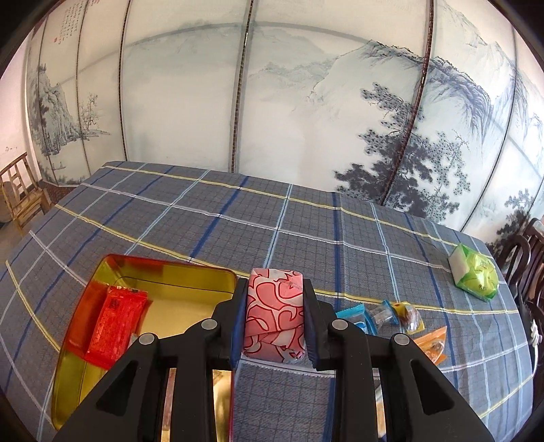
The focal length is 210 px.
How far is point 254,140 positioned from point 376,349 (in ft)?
2.026

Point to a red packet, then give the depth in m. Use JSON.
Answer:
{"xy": [114, 321], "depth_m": 0.170}

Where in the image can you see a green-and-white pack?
(476,276)

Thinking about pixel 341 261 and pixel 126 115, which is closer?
pixel 341 261

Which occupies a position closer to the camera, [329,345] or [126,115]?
[329,345]

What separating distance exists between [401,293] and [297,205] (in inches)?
10.37

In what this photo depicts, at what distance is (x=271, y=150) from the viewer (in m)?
0.597

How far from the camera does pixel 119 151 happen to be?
0.676 meters

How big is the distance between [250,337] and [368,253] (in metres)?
0.305

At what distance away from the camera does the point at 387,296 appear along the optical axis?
0.888ft

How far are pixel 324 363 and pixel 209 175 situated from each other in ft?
1.580

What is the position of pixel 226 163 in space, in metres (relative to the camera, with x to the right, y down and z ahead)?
(-0.150, -0.220, 0.646)

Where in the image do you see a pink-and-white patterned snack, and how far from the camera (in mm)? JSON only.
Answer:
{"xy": [274, 316], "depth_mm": 96}

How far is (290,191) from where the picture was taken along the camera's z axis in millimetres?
465

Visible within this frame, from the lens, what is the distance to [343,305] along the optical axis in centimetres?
25.4

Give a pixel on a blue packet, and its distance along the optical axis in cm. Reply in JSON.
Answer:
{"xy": [355, 314], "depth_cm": 21.8}

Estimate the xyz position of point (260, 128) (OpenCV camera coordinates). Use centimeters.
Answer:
(-3.6, -29.7, 55.9)

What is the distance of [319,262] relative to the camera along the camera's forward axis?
31.0cm

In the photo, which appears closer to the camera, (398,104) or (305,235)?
(305,235)

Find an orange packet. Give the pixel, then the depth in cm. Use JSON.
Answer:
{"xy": [432, 345], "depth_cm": 17.0}

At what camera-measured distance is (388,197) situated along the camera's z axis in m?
0.603

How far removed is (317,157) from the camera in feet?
1.911
